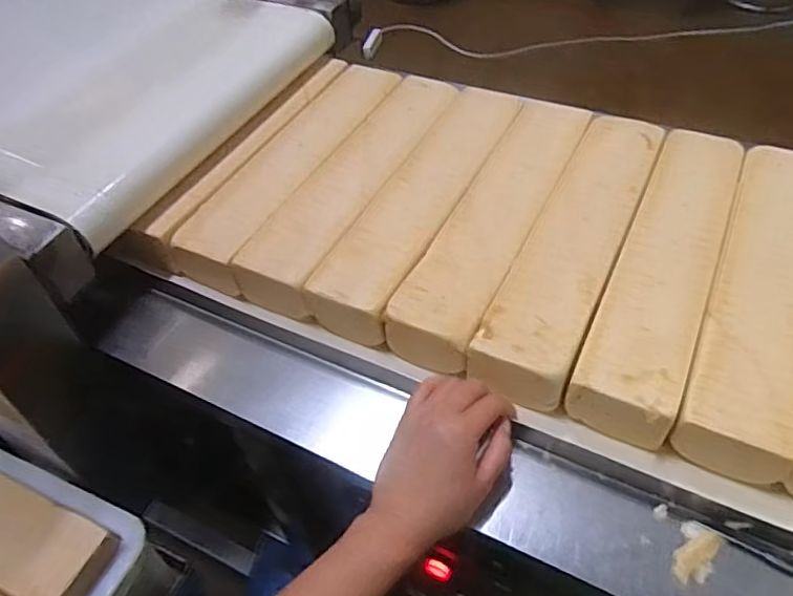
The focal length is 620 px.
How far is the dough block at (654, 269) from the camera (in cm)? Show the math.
Opposite edges: (721, 137), (610, 436)
True size ≈ 28.9 cm
Size in the image = √((721 − 610)² + (436 − 137)²) = 319 px
Distance = focal length × true size / size in the image = 620 × 28.9 / 319 = 56.2 cm
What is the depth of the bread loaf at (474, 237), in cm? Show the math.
Opposite edges: (543, 103), (413, 364)
True size ≈ 28.9 cm
Size in the image = √((543 − 413)² + (364 − 103)²) = 292 px
Distance = focal length × true size / size in the image = 620 × 28.9 / 292 = 61.4 cm
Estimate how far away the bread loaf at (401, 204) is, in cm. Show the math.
Opposite edges: (476, 89), (335, 334)
True size ≈ 29.1 cm
Size in the image = √((476 − 335)² + (334 − 89)²) = 283 px
Distance = focal length × true size / size in the image = 620 × 29.1 / 283 = 63.8 cm
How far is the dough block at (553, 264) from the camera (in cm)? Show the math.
Opposite edges: (619, 117), (509, 397)
True size ≈ 28.4 cm
Size in the image = √((619 − 509)² + (397 − 117)²) = 301 px
Distance = focal length × true size / size in the image = 620 × 28.4 / 301 = 58.5 cm
